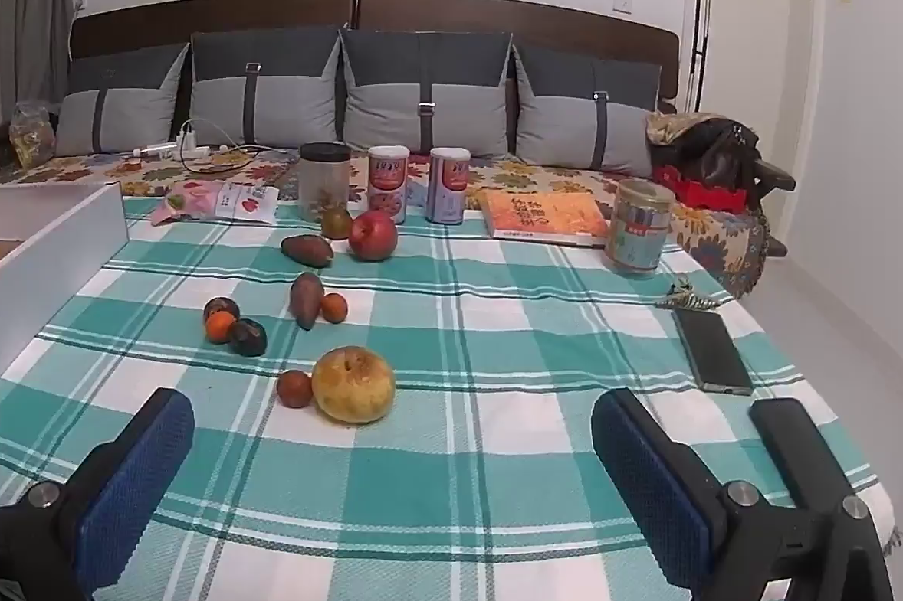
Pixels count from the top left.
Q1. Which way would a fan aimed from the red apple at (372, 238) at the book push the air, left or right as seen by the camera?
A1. Right.

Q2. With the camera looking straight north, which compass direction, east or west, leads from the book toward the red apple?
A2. West.

